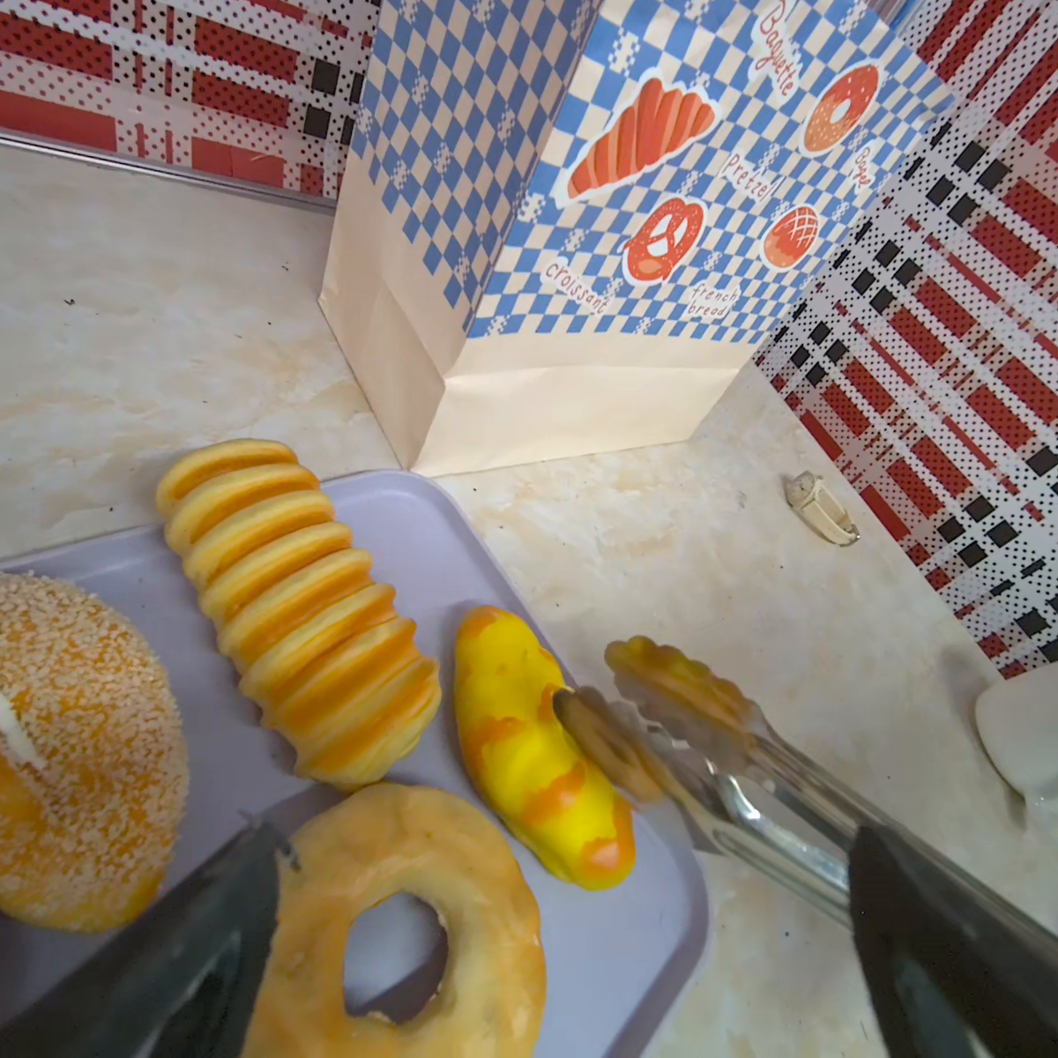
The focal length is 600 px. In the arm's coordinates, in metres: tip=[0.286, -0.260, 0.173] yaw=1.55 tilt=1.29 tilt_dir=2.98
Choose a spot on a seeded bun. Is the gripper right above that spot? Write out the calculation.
Seeded bun: pixel (37, 721)
Where the gripper would land: (357, 1012)
Offset right in the image ≈ -0.106 m
Offset up in the image ≈ 0.051 m
Image right, in the arm's axes = (cos(yaw), sin(yaw)) = (cos(1.55), sin(1.55)) = (0.021, 1.000)
Image up, in the arm's axes = (-sin(yaw), cos(yaw)) = (-1.000, 0.021)
Move = offset right × image right + offset up × image up = -0.106 × (0.021, 1.000) + 0.051 × (-1.000, 0.021) = (-0.053, -0.105) m
New position = tip + move = (0.286, -0.260) + (-0.053, -0.105) = (0.233, -0.365) m
Distance to move = √((-0.053)² + (-0.105)²) = 0.118 m
Lined up (within 0.02 m)? 0.118 ≥ 0.02, so no
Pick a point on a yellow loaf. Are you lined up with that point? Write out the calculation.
Yellow loaf: pixel (314, 637)
Where the gripper would land: (357, 1012)
Offset right in the image ≈ -0.044 m
Offset up in the image ≈ 0.103 m
Image right, in the arm's axes = (cos(yaw), sin(yaw)) = (cos(1.55), sin(1.55)) = (0.021, 1.000)
Image up, in the arm's axes = (-sin(yaw), cos(yaw)) = (-1.000, 0.021)
Move = offset right × image right + offset up × image up = -0.044 × (0.021, 1.000) + 0.103 × (-1.000, 0.021) = (-0.104, -0.042) m
New position = tip + move = (0.286, -0.260) + (-0.104, -0.042) = (0.182, -0.302) m
Distance to move = √((-0.104)² + (-0.042)²) = 0.112 m
Lined up (within 0.02 m)? 0.112 ≥ 0.02, so no
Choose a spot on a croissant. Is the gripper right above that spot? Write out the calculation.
Croissant: pixel (666, 119)
Where the gripper would land: (357, 1012)
Offset right in the image ≈ 0.025 m
Offset up in the image ≈ 0.257 m
Image right, in the arm's axes = (cos(yaw), sin(yaw)) = (cos(1.55), sin(1.55)) = (0.021, 1.000)
Image up, in the arm's axes = (-sin(yaw), cos(yaw)) = (-1.000, 0.021)
Move = offset right × image right + offset up × image up = 0.025 × (0.021, 1.000) + 0.257 × (-1.000, 0.021) = (-0.256, 0.030) m
New position = tip + move = (0.286, -0.260) + (-0.256, 0.030) = (0.030, -0.230) m
Distance to move = √((-0.256)² + 0.030²) = 0.258 m
Lined up (within 0.02 m)? 0.258 ≥ 0.02, so no
